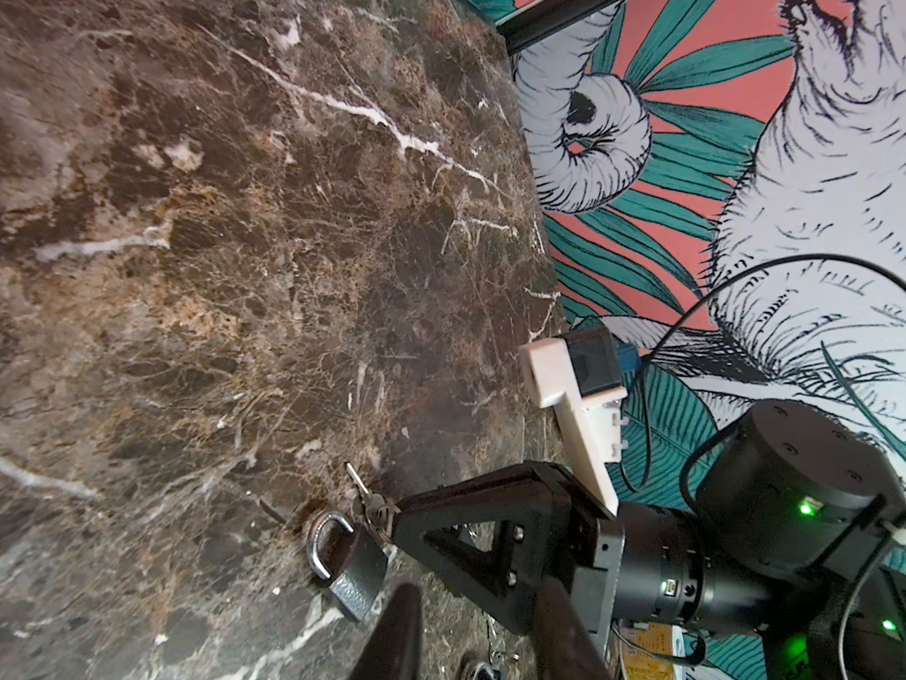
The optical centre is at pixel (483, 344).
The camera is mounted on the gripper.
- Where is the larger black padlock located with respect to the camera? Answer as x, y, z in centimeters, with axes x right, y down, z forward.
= (-5.6, 10.7, 22.4)
